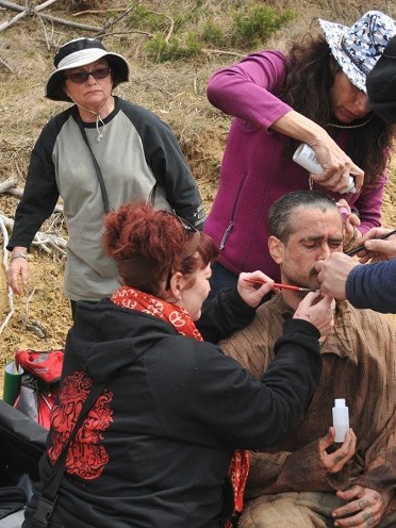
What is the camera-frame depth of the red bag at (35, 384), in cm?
366.0
